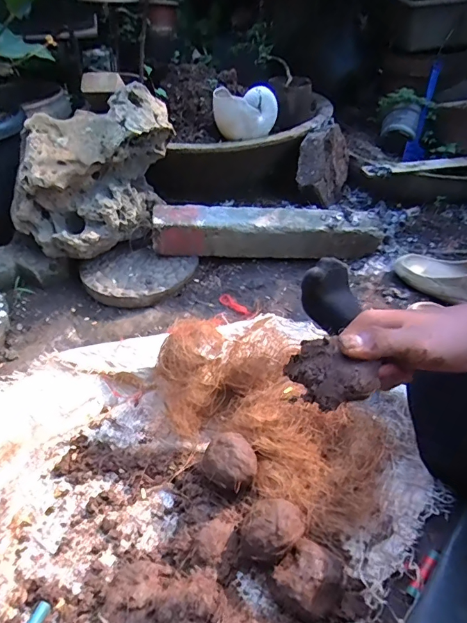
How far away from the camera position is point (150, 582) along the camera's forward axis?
0.47 metres

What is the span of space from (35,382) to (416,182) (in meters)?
0.97

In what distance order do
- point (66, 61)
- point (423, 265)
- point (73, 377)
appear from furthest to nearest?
1. point (66, 61)
2. point (423, 265)
3. point (73, 377)

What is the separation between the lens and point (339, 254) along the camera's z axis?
0.95 m

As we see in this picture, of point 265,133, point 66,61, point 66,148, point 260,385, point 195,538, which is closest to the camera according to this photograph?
point 195,538

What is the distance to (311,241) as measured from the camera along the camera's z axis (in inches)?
36.30

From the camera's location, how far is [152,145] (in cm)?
85.8

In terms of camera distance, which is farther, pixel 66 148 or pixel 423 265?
pixel 423 265

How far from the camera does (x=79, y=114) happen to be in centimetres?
83.9

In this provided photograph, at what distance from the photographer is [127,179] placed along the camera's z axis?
0.86 m

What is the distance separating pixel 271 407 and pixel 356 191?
812mm

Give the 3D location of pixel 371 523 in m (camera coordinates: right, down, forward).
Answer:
(0.173, 0.265, 0.532)

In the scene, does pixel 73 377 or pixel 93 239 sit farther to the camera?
pixel 93 239

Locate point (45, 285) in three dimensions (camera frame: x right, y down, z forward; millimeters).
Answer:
(-394, -54, 884)

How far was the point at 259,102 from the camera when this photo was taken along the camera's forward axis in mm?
967

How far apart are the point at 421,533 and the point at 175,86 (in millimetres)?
1042

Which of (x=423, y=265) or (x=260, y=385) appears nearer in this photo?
(x=260, y=385)

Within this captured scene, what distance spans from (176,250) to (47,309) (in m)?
0.29

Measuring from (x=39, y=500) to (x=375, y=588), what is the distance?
433 mm

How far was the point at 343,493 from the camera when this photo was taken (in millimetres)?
521

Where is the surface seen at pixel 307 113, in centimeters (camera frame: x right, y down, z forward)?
(20.1, -53.9, 116.4)

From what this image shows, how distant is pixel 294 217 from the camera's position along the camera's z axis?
91.5 centimetres

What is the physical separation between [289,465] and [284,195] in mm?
800
